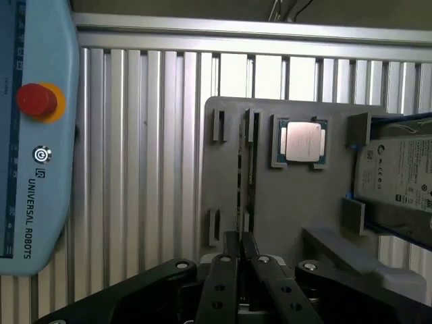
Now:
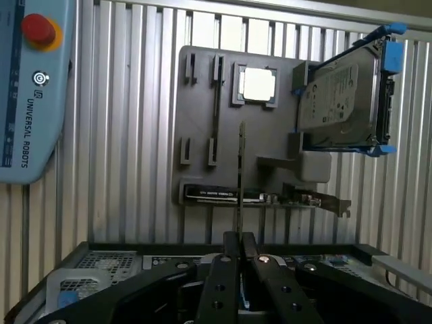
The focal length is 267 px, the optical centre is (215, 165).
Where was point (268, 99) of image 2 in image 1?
[316, 160]
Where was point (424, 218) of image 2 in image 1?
out of view
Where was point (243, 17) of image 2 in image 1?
[282, 56]
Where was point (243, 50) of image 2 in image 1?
[283, 96]
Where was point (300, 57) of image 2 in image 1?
[356, 100]
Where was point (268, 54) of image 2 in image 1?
[315, 98]
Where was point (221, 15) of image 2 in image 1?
[255, 54]
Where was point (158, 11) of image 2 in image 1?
[178, 56]
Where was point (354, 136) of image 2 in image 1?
out of view
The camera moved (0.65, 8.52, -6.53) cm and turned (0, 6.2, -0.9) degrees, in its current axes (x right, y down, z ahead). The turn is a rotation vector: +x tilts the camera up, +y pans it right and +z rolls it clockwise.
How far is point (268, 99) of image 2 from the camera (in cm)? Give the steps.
Same point in image 1: (316, 160)
Lens distortion: small
Without the rotation = (316, 160) rotated by (0, -6.2, 0.9) degrees = (284, 161)
Parallax in y = 161 - 99 = 62 px
Pixels from centre = 161 - 165 = -4 px
Depth = (focal length * move down - pixels from centre * move ahead) / parallax = (267 * 8.52 - (-4) * (-6.53)) / 62 = (2274.84 - 26.12) / 62 = 2248.72 / 62 = 36.3 cm
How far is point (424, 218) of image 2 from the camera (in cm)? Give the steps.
Same point in image 1: out of view, so can't triangulate
Depth by eye ≈ 43.6 cm
